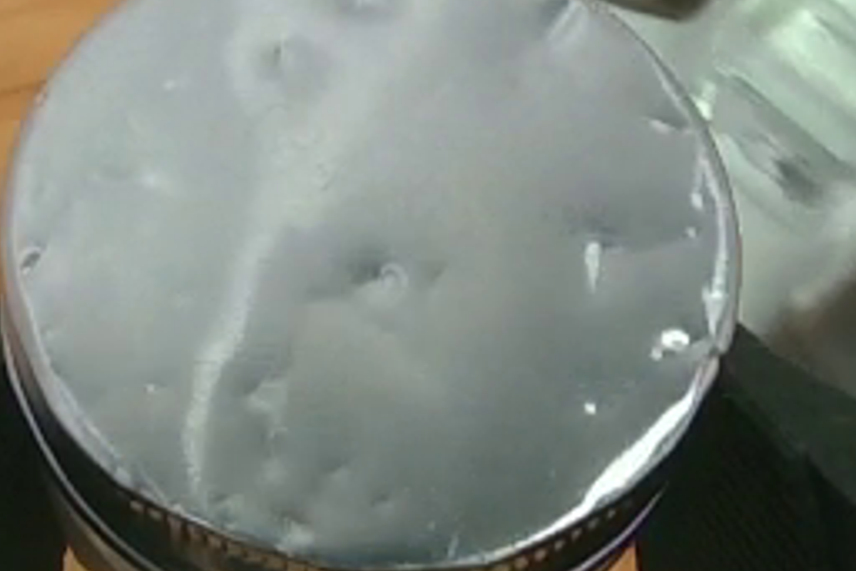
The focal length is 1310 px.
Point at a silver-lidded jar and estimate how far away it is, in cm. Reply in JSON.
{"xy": [366, 222], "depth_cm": 9.6}
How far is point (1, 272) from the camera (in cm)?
9.4
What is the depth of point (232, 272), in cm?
9.3
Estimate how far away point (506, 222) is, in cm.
9.7
